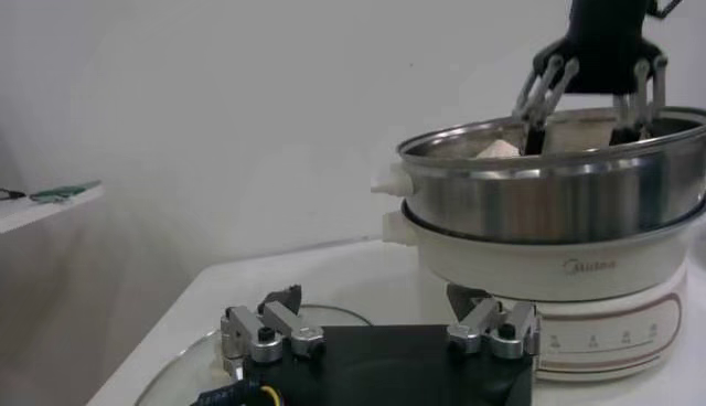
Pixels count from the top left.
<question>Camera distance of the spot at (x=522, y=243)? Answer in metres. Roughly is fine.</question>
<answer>0.29 m.</answer>
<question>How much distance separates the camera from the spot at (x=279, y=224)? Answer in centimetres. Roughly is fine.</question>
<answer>75 cm.</answer>
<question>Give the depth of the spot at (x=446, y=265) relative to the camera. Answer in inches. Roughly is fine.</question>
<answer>14 in.</answer>
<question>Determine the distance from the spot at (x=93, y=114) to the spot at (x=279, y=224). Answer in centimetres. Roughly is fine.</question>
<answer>41 cm.</answer>
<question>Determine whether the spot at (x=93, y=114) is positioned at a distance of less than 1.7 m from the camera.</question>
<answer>Yes.</answer>
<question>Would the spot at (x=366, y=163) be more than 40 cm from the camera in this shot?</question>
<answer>Yes.</answer>
